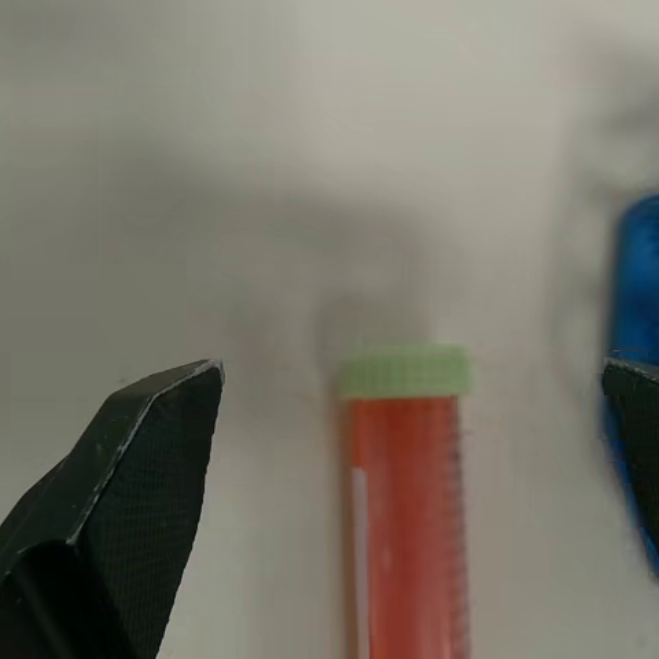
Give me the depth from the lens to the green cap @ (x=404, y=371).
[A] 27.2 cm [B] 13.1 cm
[B]
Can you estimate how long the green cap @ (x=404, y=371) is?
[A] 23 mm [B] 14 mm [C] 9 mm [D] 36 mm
[D]
